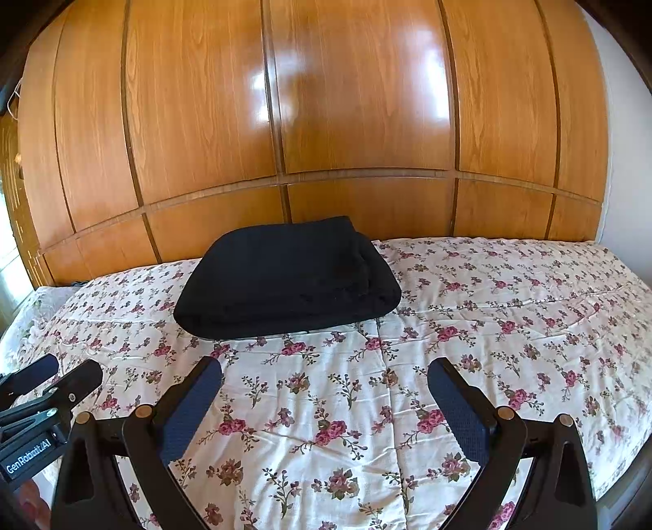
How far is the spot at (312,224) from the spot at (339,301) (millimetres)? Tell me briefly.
approx 193 mm

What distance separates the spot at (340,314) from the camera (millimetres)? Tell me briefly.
That's 303 mm.

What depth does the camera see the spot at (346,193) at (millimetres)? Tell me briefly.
That's 512 mm.

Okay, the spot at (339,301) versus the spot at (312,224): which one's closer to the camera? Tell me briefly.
Pretty sure it's the spot at (339,301).

